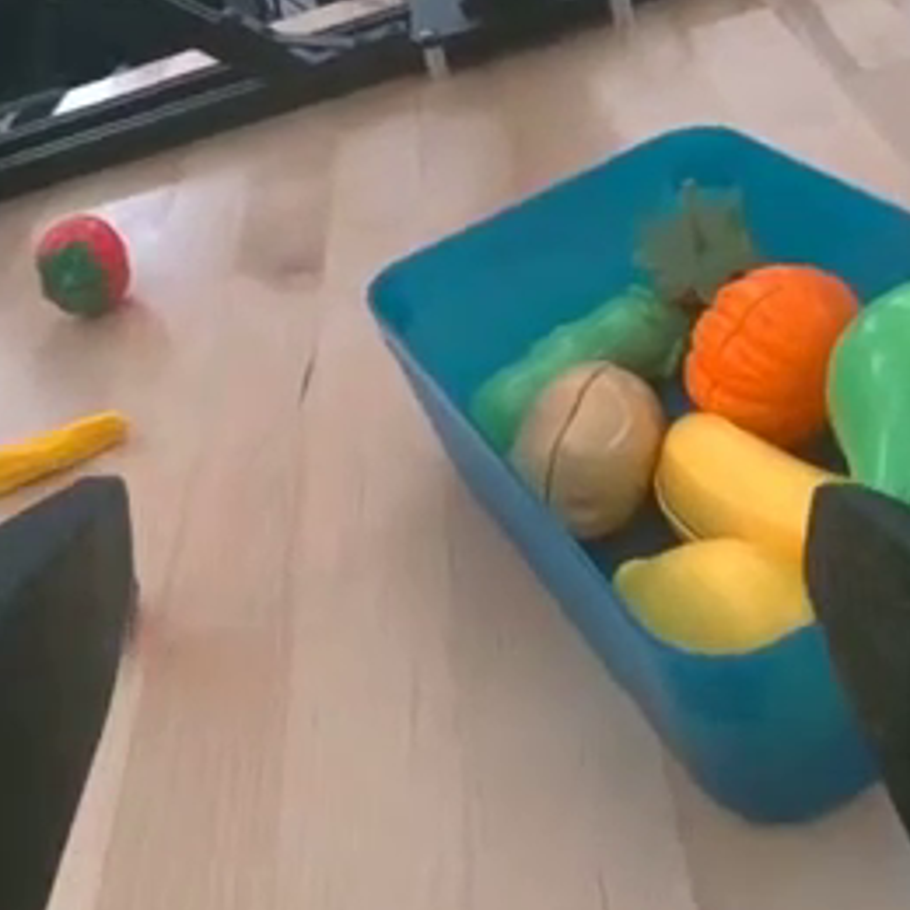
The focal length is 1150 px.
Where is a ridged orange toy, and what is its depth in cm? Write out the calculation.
Pixel: (768, 330)
Opposite edges: (745, 428), (789, 266)
Span in pixels = sqrt((789 - 745)**2 + (428 - 266)**2) = 168 px
True span ~ 4.7 cm
Depth = focal length * true span / span in pixels = 1150 * 4.7 / 168 = 32.2 cm
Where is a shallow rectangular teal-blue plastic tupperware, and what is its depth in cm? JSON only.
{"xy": [750, 712], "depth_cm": 21.2}
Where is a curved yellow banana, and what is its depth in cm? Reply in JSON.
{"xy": [19, 463], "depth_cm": 44.8}
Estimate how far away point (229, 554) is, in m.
0.38
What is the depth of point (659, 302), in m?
0.35
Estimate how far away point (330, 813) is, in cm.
28.6
